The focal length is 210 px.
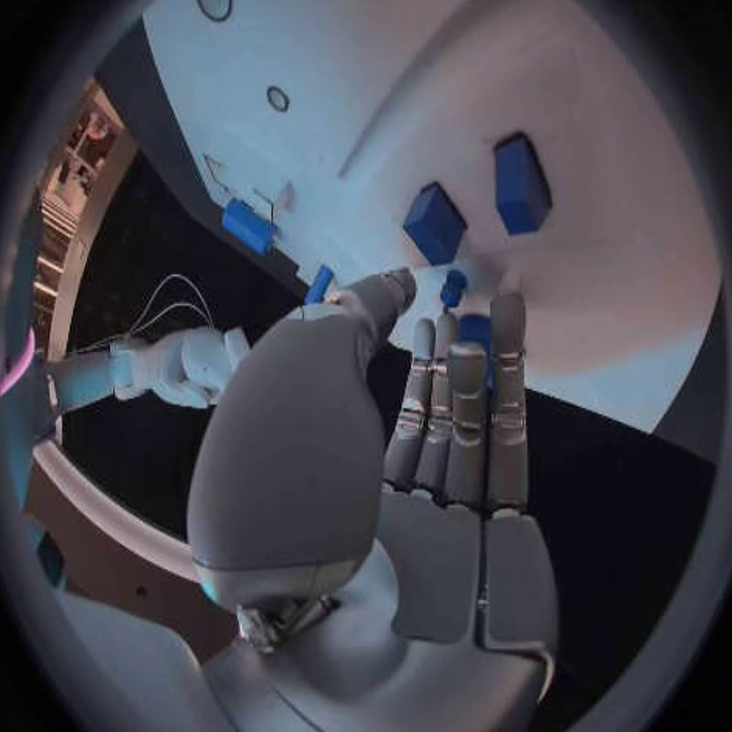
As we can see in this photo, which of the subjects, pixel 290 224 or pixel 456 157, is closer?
pixel 456 157

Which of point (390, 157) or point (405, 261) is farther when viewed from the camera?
point (405, 261)

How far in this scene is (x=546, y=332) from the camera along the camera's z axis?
96 mm

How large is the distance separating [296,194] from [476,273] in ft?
0.436

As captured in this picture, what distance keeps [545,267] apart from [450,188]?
0.157 ft

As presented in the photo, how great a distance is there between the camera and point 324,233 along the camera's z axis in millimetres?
164

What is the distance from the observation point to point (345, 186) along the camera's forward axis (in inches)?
3.98

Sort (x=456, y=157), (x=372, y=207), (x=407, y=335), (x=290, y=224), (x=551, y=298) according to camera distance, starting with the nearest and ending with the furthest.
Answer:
(x=456, y=157)
(x=551, y=298)
(x=372, y=207)
(x=290, y=224)
(x=407, y=335)

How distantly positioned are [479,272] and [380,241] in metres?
0.066

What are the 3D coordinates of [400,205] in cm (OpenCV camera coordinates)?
(1.7, -6.2, 9.0)

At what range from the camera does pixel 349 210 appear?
0.118m

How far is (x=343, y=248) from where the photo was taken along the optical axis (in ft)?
0.562

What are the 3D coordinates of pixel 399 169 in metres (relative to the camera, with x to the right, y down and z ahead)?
(0.014, -0.065, 0.072)

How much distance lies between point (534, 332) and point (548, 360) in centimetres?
3.1

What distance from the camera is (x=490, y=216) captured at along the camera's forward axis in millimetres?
63

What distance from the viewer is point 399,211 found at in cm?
9.4

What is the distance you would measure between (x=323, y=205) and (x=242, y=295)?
544mm

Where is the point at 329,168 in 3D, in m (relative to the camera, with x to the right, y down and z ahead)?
(-0.019, -0.084, 0.092)

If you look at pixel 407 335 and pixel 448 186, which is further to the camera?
pixel 407 335

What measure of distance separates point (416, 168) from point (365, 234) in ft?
0.235

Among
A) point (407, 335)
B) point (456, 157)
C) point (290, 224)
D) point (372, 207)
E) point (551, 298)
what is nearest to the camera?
point (456, 157)

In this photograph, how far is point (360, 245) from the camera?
0.492 ft

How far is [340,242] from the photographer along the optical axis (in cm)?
16.5
